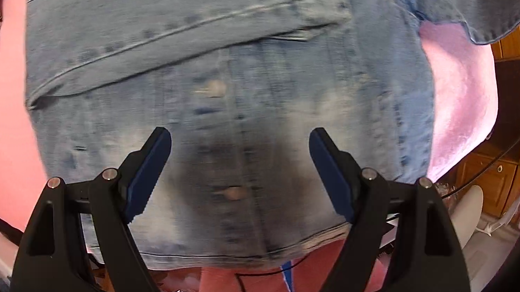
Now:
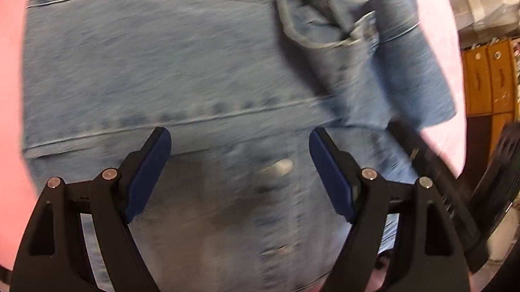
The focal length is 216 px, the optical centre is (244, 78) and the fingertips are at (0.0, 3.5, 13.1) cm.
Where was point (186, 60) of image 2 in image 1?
[126, 2]
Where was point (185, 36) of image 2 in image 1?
out of view
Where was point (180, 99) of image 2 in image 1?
[120, 32]
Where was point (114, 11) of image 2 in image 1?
out of view
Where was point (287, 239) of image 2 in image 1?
[238, 178]
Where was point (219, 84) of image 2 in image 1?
[150, 14]
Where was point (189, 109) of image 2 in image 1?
[125, 39]
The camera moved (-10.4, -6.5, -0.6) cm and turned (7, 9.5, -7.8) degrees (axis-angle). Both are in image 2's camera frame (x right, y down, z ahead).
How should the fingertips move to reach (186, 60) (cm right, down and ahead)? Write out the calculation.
In image 1: (126, 2)
Lens distortion: too large to triangulate
Depth by eye: about 19.6 cm
Right of the camera: about -5.5 cm
Down from the camera: about -1.6 cm
Offset = (right, down, depth) - fingertips = (-5.5, -1.6, 19.6) - (0.0, 3.5, 13.1) = (-5.5, -5.1, 6.5) cm
Would the fingertips close on that exact spot? no
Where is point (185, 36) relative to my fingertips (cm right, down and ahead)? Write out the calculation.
In image 1: out of view, so can't triangulate
Depth by eye: about 20.0 cm
Right of the camera: about -5.7 cm
Down from the camera: about -4.0 cm
Offset = (right, down, depth) - fingertips = (-5.7, -4.0, 20.0) - (0.0, 3.5, 13.1) = (-5.7, -7.5, 6.9) cm
Would the fingertips close on that exact spot? no
